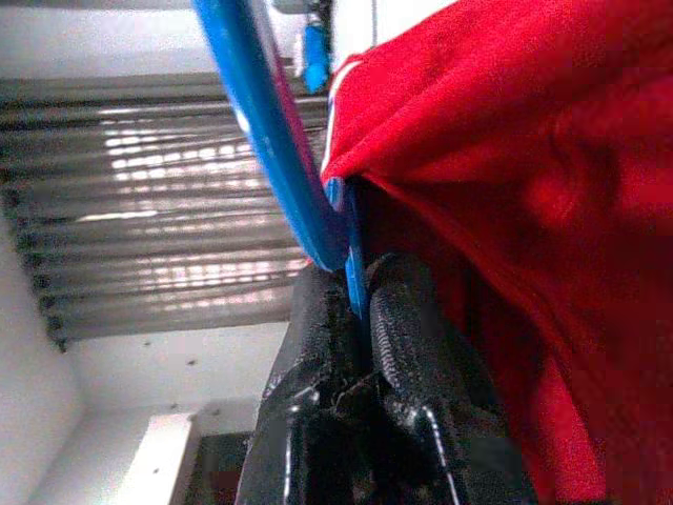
[request] How much deeper does point 655,188 sit in the image than point 409,344? Roughly is fine. Tell me briefly.
[reply] Just about 0.03 meters.
[request] How much deeper does point 584,141 sit in the image than point 339,350? Roughly is fine. Tell me briefly.
[reply] Just about 0.04 meters.
[request] How much deeper does point 521,195 sit in the image than point 341,336? Roughly is fine. Tell me briefly.
[reply] Just about 0.04 meters.
[request] the depth at point 414,342? Roughly is fine. Tell me briefly.
[reply] The camera is 0.06 meters from point 414,342.
[request] How far do you reckon point 414,342 is from point 339,350? Roughly is fine. Tell me briefly.
[reply] Roughly 0.01 meters.
